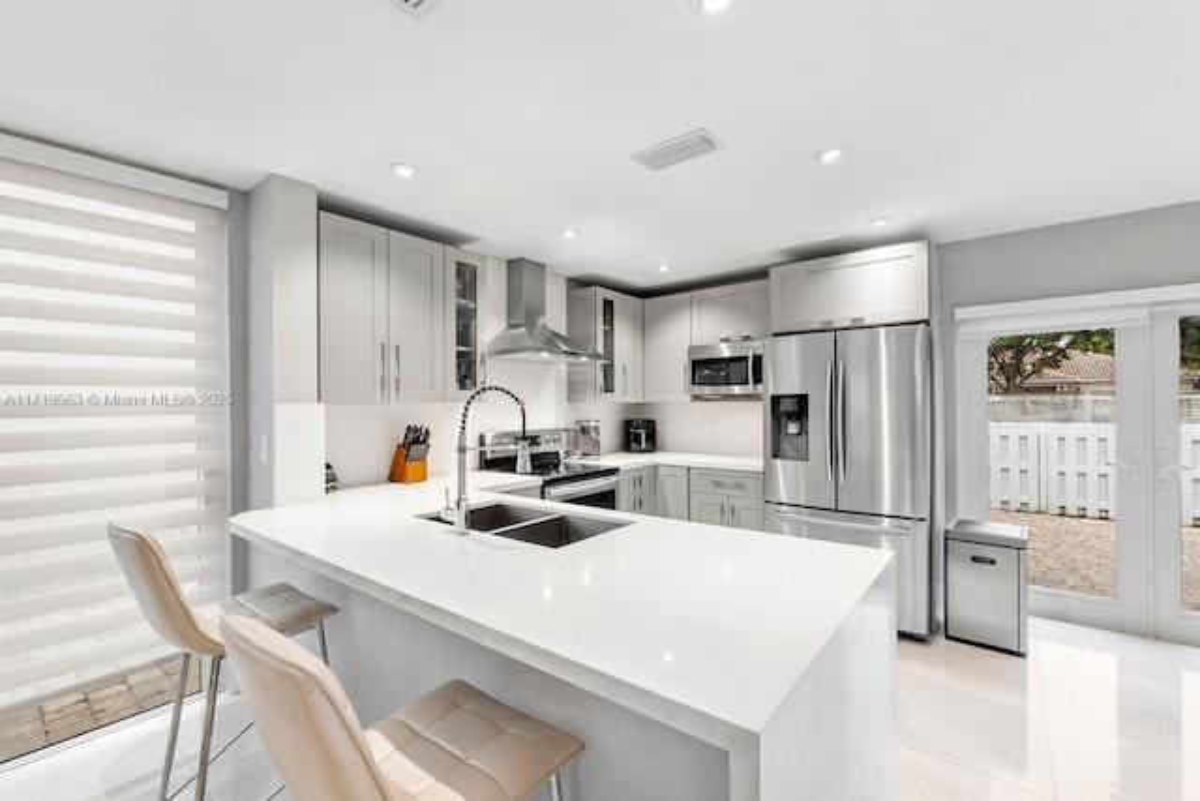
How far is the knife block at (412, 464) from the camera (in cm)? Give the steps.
Edge pixels: (390, 464), (428, 464)
True span ≈ 22.6 cm
Span in the image = 428 - 390 = 38 px
Focal length ≈ 540 px
Distance = focal length × true span / span in the image = 540 × 22.6 / 38 = 321.2 cm
